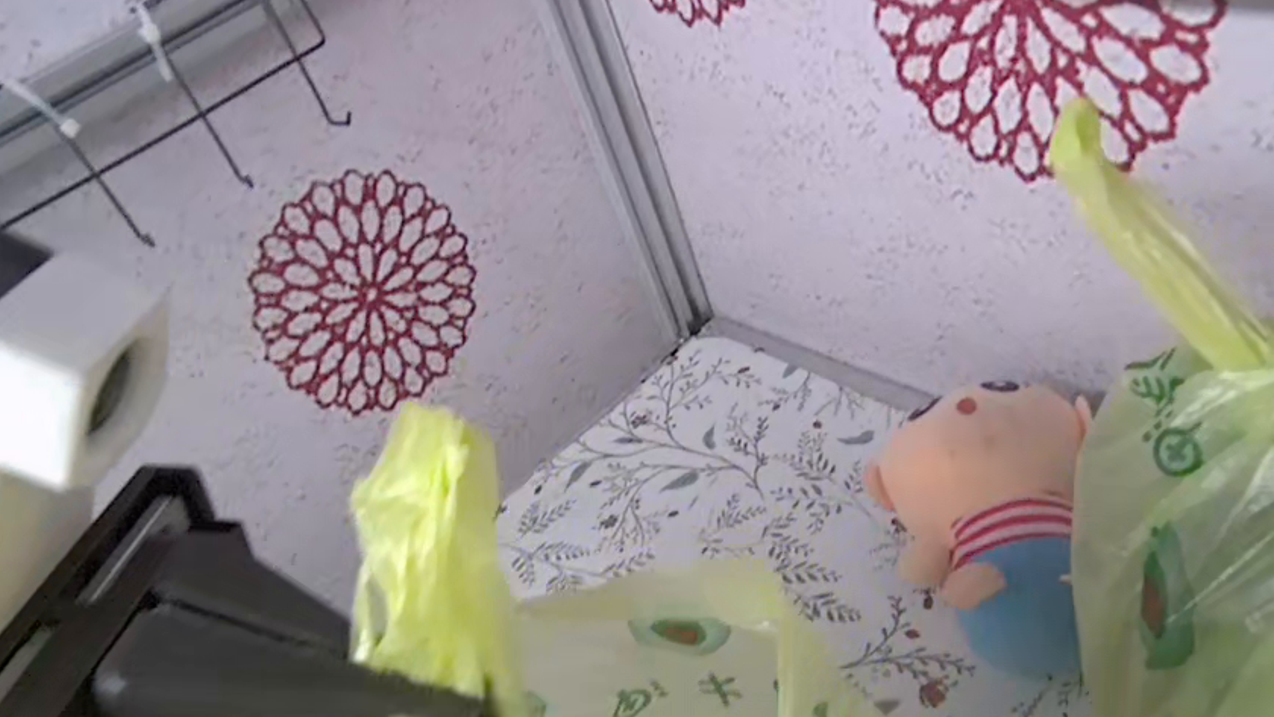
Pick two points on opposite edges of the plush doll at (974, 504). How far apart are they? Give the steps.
Physical size ≈ 14.0 cm
Edge pixels: (968, 640), (981, 385)
Apparent size = √((981 − 968)² + (640 − 385)²) = 255 px
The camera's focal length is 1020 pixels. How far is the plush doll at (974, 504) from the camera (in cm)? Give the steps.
Depth = focal length × physical size / apparent size = 1020 × 14.0 / 255 = 56.0 cm
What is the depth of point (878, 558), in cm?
65.7
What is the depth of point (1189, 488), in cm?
34.2
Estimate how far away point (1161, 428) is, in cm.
35.3
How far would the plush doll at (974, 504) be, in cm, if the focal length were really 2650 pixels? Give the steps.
Depth = focal length × physical size / apparent size = 2650 × 14.0 / 255 = 145.5 cm
